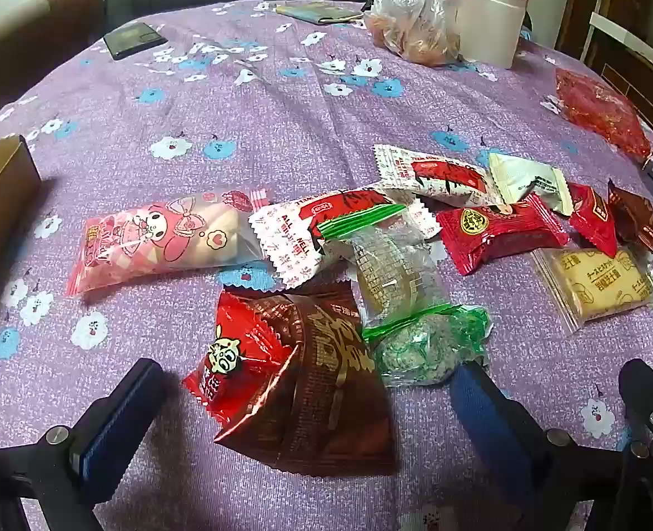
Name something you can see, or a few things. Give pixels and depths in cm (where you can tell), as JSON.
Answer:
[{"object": "clear green-edged packet", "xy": [389, 264]}, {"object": "red-brown packet", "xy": [312, 386], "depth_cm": 8.4}, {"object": "purple flowered tablecloth", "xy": [256, 120], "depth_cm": 20.1}, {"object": "pink packet", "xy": [160, 242], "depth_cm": 12.3}]

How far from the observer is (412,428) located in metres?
0.103

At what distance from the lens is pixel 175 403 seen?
0.103 m

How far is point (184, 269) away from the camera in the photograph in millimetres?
135

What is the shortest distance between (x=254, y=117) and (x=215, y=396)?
0.176 metres

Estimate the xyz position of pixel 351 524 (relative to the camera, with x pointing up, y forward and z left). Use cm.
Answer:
(-7.9, 8.3, -0.9)

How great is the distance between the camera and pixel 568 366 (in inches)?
4.52

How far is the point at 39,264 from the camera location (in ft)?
0.434

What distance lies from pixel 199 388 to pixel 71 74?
0.448 metres

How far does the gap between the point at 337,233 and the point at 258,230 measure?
3.4cm

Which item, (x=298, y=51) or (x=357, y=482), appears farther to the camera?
(x=298, y=51)

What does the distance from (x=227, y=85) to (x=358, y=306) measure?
0.675 feet

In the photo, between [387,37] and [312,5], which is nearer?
[387,37]

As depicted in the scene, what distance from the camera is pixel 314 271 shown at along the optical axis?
0.124m

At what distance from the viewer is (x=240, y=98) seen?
218 mm

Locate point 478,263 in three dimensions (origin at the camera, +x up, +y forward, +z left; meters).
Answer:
(0.001, 0.143, -0.068)

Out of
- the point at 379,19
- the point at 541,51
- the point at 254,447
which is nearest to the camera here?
the point at 254,447

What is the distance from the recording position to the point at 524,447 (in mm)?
63
